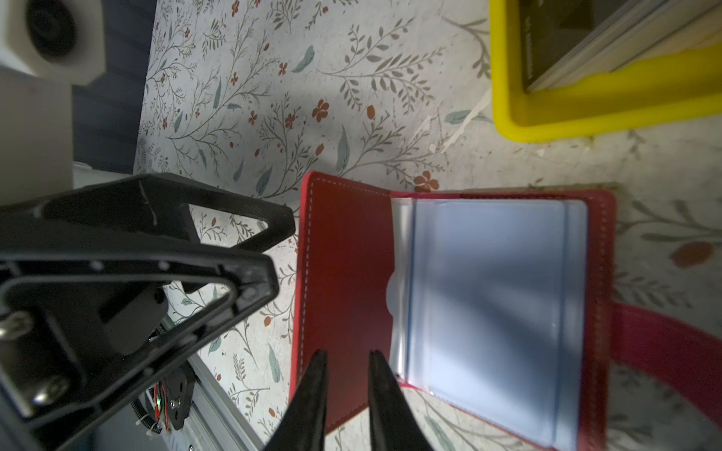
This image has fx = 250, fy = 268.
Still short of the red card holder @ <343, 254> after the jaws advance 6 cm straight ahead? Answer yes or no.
no

